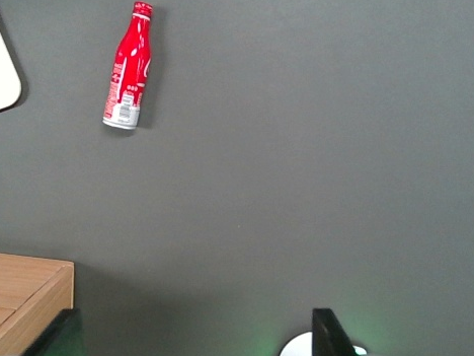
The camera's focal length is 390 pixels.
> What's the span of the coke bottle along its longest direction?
roughly 18.8 cm
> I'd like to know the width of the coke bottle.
roughly 5.0 cm
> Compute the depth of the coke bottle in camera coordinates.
roughly 58.1 cm
